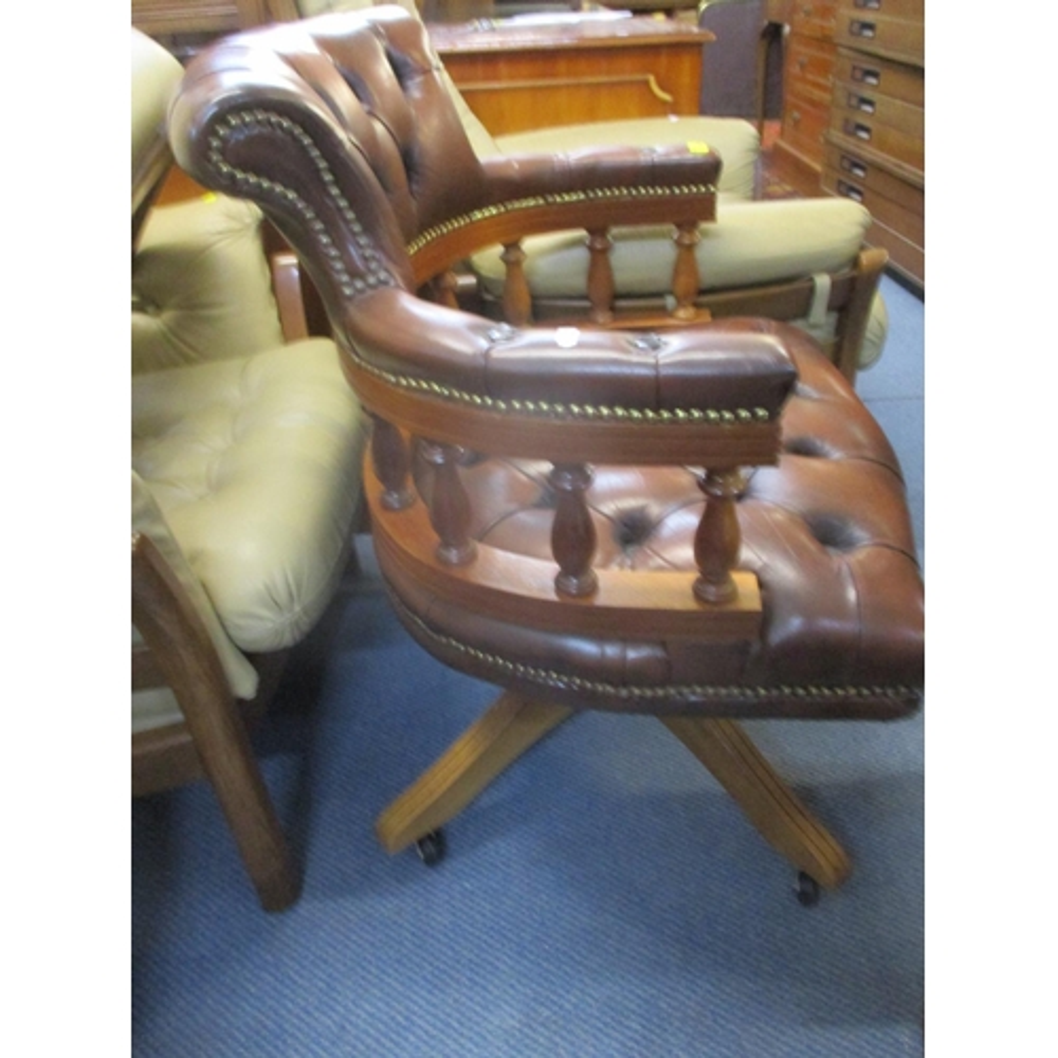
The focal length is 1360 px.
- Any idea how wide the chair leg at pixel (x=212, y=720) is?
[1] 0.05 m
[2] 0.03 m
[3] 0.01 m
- [1]
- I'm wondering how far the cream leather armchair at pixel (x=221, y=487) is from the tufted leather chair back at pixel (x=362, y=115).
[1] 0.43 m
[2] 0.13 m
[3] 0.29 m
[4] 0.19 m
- [1]
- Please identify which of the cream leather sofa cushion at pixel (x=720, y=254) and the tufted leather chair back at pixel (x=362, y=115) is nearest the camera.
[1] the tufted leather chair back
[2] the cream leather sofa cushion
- [1]
